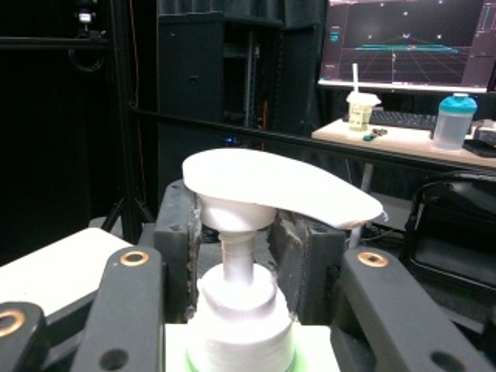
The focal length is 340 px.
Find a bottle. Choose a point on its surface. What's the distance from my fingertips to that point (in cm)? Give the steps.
Where the fingertips would meet: at (232, 205), depth ≈ 11.2 cm
Bottle: at (458, 106), depth ≈ 95.5 cm
Ahead = object depth − fingertip depth = 95.5 − 11.2 = 84.3 cm
Right of the fingertips ≈ 71.3 cm
Down from the fingertips ≈ -23.4 cm
Straight-line distance = √(ahead² + right² + down²) = √(84.3² + 71.3² + (-23.4)²) = 112.9 cm
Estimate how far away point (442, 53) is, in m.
1.246
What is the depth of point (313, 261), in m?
0.080
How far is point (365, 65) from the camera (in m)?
1.381
